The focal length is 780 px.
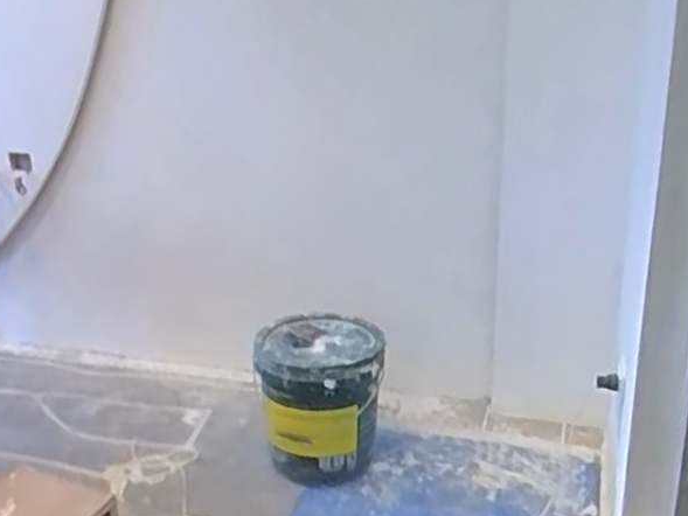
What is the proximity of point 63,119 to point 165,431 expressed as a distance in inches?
34.47

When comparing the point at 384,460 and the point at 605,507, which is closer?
the point at 605,507

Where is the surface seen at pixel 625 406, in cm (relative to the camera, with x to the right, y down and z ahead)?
(57.5, 30.5, 159.8)

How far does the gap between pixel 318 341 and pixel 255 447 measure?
1.075 feet

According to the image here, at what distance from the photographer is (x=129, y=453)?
6.049ft

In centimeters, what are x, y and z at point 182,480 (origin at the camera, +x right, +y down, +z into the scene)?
(-36.8, 50.8, 177.4)

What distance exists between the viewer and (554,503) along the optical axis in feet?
5.57

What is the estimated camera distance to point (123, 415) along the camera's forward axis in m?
2.02

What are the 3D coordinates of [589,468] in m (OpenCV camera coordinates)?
(0.565, 0.486, 1.798)

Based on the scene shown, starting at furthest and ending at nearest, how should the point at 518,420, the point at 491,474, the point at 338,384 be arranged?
the point at 518,420 → the point at 491,474 → the point at 338,384

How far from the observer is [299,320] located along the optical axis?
1805 mm

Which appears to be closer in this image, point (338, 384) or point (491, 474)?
point (338, 384)

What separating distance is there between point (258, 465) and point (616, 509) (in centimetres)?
78.5

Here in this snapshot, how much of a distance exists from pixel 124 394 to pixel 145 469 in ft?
1.21

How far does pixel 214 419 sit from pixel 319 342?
0.44m

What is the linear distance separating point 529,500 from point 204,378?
0.92 meters

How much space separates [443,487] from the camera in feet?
5.71

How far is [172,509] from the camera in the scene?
166.3cm

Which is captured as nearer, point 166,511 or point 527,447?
point 166,511

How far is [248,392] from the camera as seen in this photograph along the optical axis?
2.06 metres

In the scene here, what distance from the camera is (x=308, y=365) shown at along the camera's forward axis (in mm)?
1594

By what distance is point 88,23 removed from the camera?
196.3cm

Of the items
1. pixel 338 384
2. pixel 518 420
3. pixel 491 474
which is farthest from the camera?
pixel 518 420
